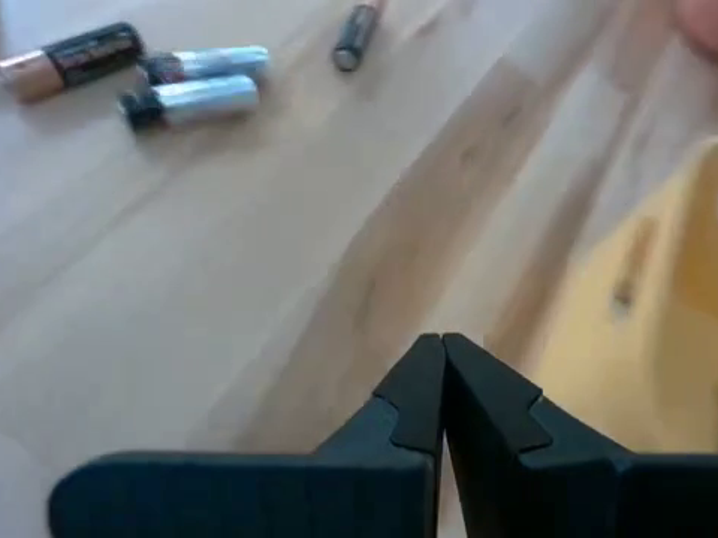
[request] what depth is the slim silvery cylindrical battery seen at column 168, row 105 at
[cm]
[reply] 18 centimetres
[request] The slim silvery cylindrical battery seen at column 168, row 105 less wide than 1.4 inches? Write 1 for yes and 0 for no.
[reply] 1
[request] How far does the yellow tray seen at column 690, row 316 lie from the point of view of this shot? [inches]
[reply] 9 inches
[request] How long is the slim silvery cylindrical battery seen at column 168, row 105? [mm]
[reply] 51 millimetres
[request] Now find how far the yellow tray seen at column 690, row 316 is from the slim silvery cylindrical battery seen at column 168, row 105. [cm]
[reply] 25 centimetres
